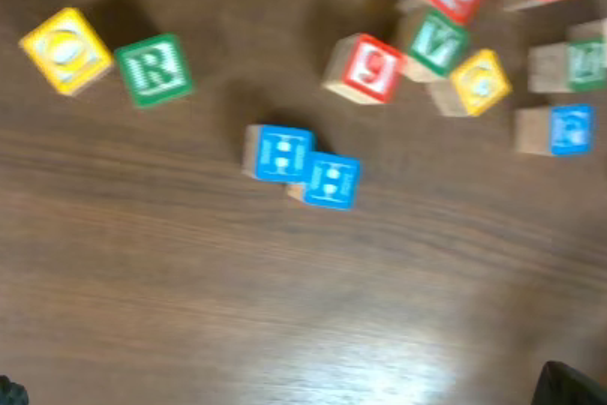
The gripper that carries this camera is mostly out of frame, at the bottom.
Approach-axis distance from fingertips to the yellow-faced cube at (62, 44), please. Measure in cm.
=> 18.0 centimetres
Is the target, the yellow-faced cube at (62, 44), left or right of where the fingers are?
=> left
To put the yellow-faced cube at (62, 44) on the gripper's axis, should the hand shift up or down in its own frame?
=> up
